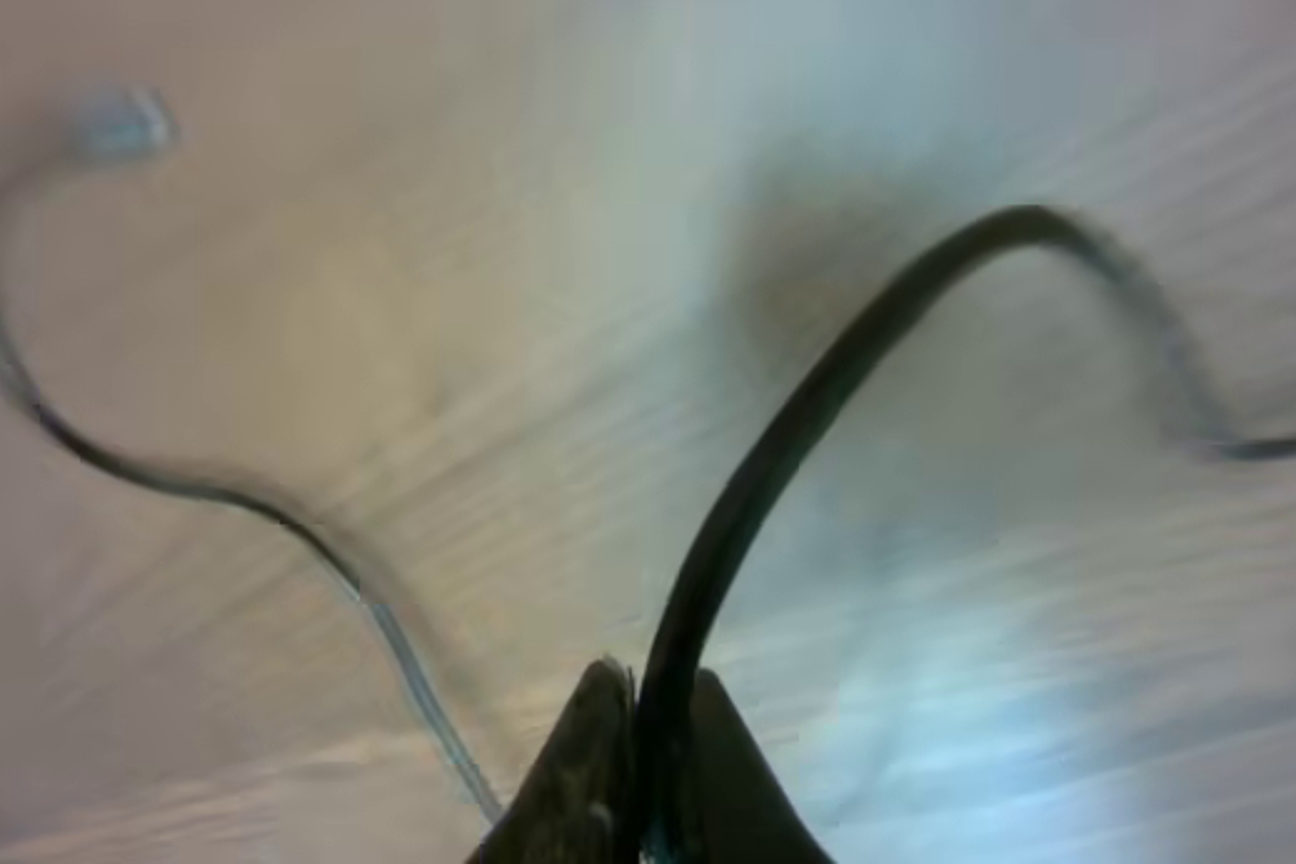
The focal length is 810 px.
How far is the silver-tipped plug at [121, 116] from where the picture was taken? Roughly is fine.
29 centimeters.
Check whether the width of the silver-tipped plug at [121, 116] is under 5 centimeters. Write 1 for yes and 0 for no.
1
